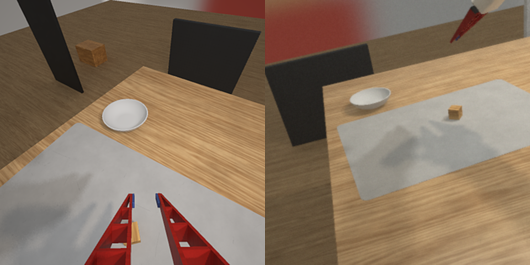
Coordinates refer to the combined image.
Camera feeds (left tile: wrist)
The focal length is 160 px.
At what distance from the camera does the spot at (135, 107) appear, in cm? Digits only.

52.1

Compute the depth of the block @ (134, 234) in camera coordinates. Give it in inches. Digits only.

11.1

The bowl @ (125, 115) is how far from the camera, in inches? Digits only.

20.4

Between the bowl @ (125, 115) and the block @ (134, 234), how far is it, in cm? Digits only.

33.4

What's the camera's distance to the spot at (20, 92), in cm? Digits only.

200.4

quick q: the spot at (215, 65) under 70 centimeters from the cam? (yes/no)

no

